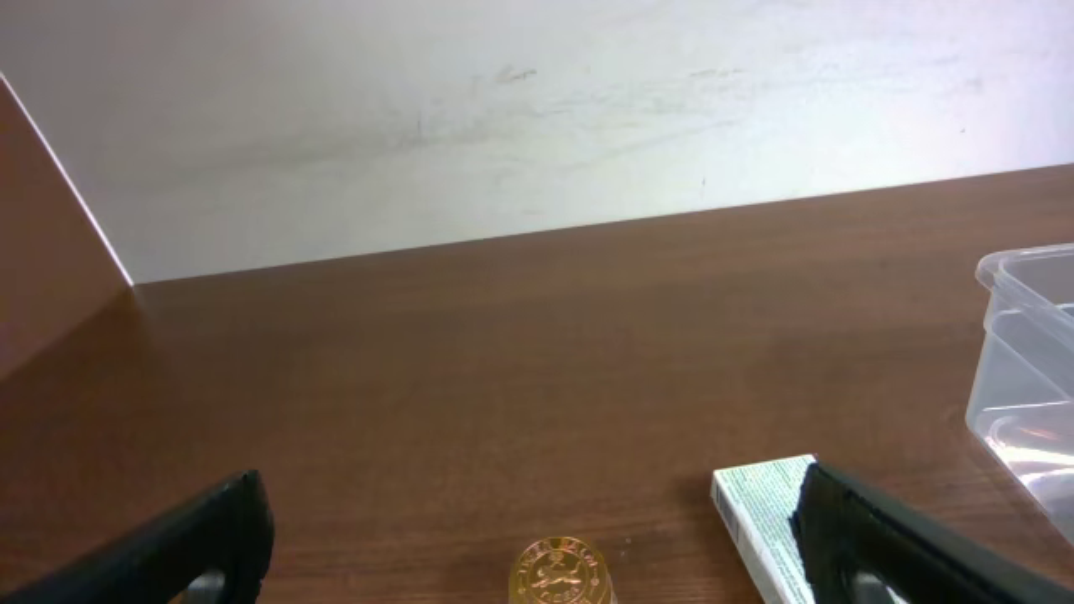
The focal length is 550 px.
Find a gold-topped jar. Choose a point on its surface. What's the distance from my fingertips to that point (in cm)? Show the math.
Where the fingertips would meet: at (534, 496), depth ≈ 9.5 cm
Gold-topped jar: at (561, 576), depth ≈ 20.5 cm
Forward = object depth − fingertip depth = 20.5 − 9.5 = 11.0 cm
Right of the fingertips ≈ 0.9 cm
Down from the fingertips ≈ 6.9 cm
Total distance = √(forward² + right² + down²) = √(11.0² + 0.9² + 6.9²) = 13.0 cm
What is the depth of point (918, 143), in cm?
56.2
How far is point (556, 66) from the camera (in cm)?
53.3
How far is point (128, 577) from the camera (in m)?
0.063
